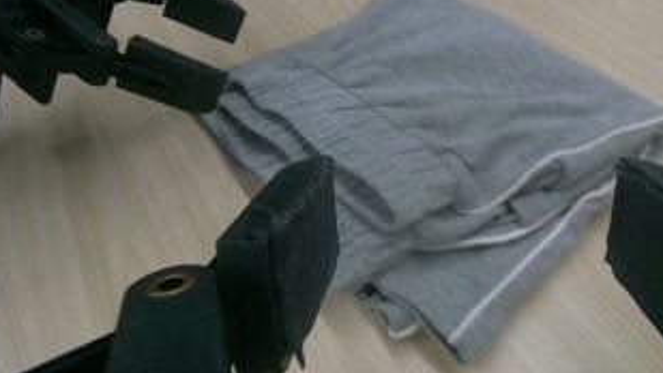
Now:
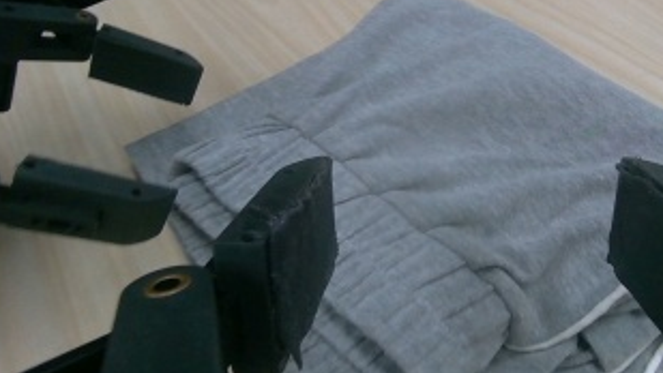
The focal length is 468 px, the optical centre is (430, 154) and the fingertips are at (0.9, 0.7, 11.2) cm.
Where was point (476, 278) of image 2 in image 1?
[435, 156]
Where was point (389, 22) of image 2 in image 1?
[387, 5]
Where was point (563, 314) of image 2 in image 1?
[496, 188]
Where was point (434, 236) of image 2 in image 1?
[408, 133]
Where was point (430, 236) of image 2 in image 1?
[405, 133]
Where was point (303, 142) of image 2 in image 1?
[318, 76]
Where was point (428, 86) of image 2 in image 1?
[412, 44]
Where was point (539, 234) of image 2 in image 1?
[483, 136]
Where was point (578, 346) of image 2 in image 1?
[506, 211]
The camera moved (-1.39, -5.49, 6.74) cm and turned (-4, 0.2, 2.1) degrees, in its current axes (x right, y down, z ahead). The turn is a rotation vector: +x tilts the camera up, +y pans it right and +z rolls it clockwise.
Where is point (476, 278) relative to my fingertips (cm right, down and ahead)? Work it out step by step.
In image 1: (435, 156)
Lens distortion: small
With the camera's turn undone = (435, 156) rotated by (4, -0.2, -2.1) degrees = (433, 123)
Parallax in y = 123 − 278 = -155 px
Pixels from centre = 123 − 154 = -31 px
Depth = (focal length × move down − pixels from centre × move ahead) ÷ parallax = (468 × (-5.49) − (-31) × 6.74) ÷ (-155) = (-2569.32 − (-208.94)) ÷ (-155) = -2360.38 ÷ (-155) = 15.2 cm
Right of the camera = (x − centre x) × depth ÷ focal length = (476 − 430) × 15.2 ÷ 468 = 1.5 cm
Down from the camera = (y − centre y) × depth ÷ focal length = (278 − 154) × 15.2 ÷ 468 = 4.0 cm
Offset = (right, down, depth) − fingertips = (1.5, 4.0, 15.2) − (0.9, 0.7, 11.2) = (0.6, 3.3, 4.0) cm
If I closed now, would that point be between the fingertips? no
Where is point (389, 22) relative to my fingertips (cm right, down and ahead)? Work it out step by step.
In image 1: (387, 5)
Lens distortion: small
With the camera's turn undone = (387, 5) rotated by (4, -0.2, -2.1) degrees = (378, -30)
Parallax in y = -30 − 22 = -52 px
Pixels from centre = -30 − 154 = -184 px
Depth = (focal length × move down − pixels from centre × move ahead) ÷ parallax = (468 × (-5.49) − (-184) × 6.74) ÷ (-52) = (-2569.32 − (-1240.16)) ÷ (-52) = -1329.16 ÷ (-52) = 25.6 cm
Right of the camera = (x − centre x) × depth ÷ focal length = (389 − 430) × 25.6 ÷ 468 = -2.2 cm
Down from the camera = (y − centre y) × depth ÷ focal length = (22 − 154) × 25.6 ÷ 468 = -7.2 cm
Offset = (right, down, depth) − fingertips = (-2.2, -7.2, 25.6) − (0.9, 0.7, 11.2) = (-3.1, -7.9, 14.4) cm
If I closed now, would that point be between the fingertips? no
